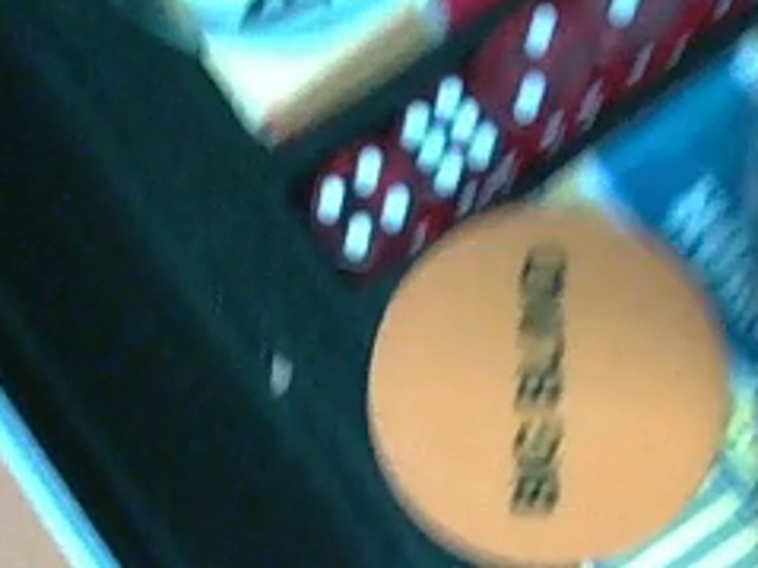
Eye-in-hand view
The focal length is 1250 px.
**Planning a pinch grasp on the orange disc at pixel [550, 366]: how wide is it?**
The width across the orange disc at pixel [550, 366] works out to 1.9 in.

